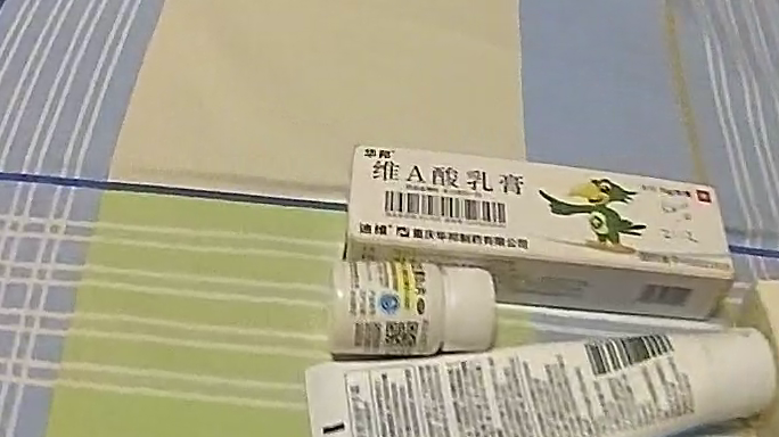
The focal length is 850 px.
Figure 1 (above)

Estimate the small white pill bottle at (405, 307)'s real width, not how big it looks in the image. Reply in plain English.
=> The real width of the small white pill bottle at (405, 307) is roughly 0.026 m.
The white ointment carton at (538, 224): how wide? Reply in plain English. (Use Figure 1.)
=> Width-wise, the white ointment carton at (538, 224) comes in at 0.046 m.
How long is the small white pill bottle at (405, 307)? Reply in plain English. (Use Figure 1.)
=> The span of the small white pill bottle at (405, 307) along its longest direction is 0.048 m.
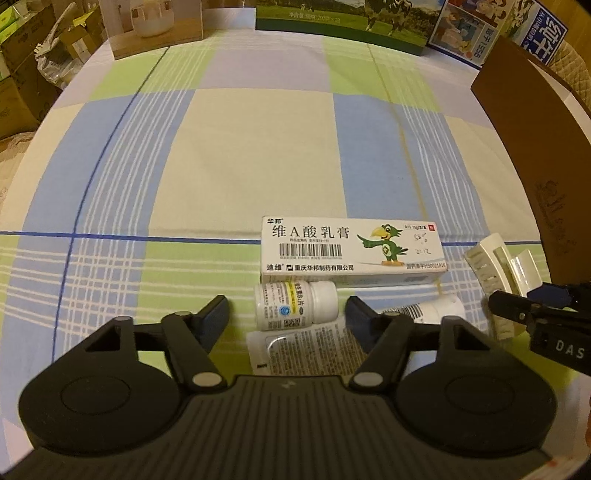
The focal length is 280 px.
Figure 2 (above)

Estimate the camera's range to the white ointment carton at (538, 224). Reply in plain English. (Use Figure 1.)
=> The white ointment carton at (538, 224) sits 0.259 m from the camera.
